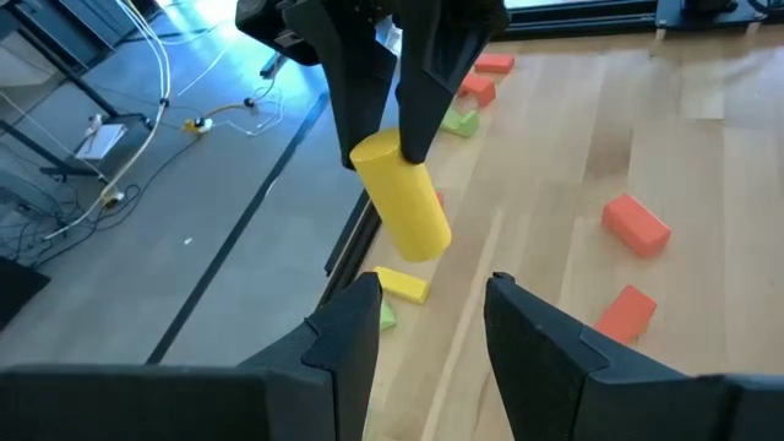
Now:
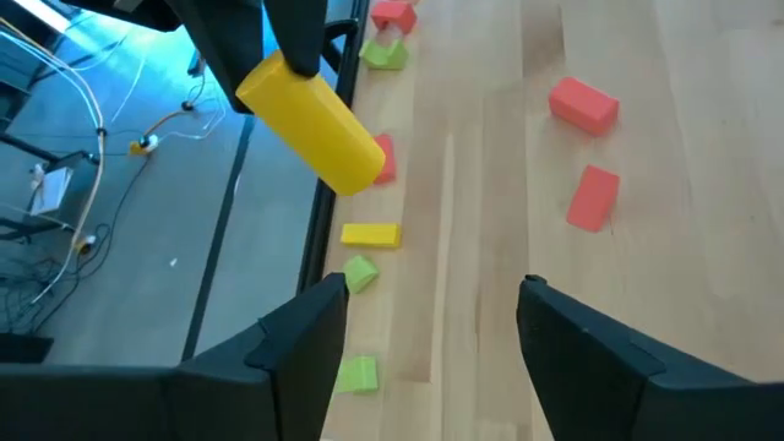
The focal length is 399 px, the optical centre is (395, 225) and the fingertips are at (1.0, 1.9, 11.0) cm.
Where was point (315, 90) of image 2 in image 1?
[417, 176]
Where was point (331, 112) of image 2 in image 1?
[425, 198]
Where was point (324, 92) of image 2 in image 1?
[423, 180]
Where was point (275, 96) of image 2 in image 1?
[383, 172]
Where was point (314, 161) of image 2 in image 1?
[395, 231]
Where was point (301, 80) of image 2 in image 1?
[409, 165]
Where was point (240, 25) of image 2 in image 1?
[371, 98]
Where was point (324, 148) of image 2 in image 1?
[410, 225]
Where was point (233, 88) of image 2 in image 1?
[348, 149]
